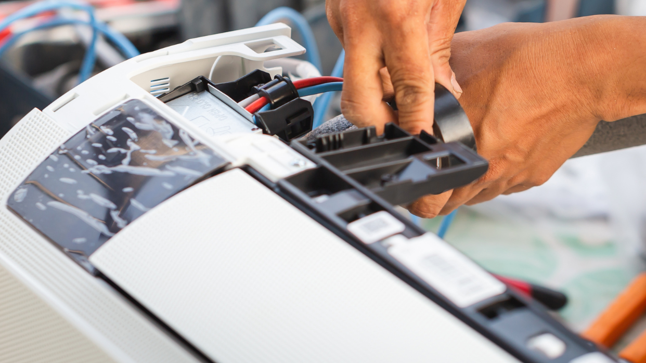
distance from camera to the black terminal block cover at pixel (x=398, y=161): 29.2in
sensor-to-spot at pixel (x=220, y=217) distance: 27.5in
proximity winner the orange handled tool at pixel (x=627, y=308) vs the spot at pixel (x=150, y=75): the spot at pixel (x=150, y=75)
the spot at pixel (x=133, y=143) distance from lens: 29.1in
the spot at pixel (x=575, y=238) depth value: 46.7in
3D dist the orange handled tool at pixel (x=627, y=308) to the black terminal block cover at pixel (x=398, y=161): 15.6in
